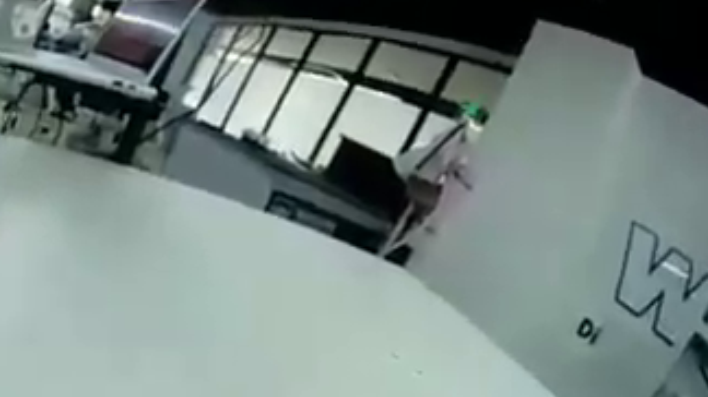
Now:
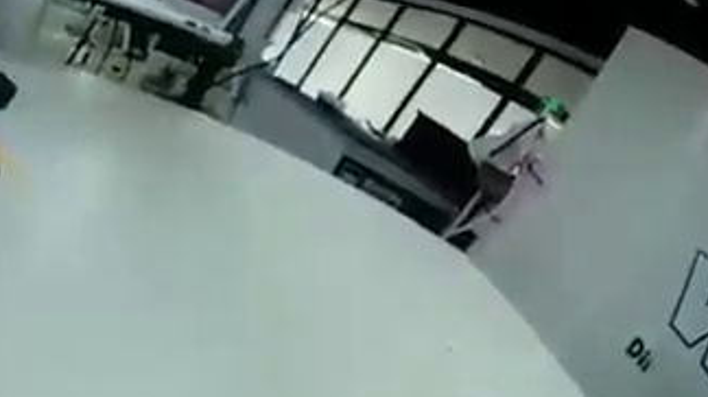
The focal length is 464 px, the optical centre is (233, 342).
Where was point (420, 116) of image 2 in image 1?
[344, 140]
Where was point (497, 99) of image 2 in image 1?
[416, 112]
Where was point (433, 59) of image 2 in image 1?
[351, 82]
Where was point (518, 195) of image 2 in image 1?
[448, 202]
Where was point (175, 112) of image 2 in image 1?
[110, 169]
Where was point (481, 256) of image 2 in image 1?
[420, 267]
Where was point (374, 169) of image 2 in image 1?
[305, 198]
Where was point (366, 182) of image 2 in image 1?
[298, 213]
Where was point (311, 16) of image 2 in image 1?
[228, 55]
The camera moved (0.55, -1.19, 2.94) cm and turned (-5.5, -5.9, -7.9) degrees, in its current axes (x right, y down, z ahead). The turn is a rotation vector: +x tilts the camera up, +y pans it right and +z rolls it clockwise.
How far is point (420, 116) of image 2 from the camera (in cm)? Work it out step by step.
In image 1: (344, 140)
Lens distortion: too large to triangulate
Depth ≈ 380.6 cm
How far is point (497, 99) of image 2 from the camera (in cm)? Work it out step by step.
In image 1: (416, 112)
Lens distortion: too large to triangulate
Depth ≈ 344.4 cm
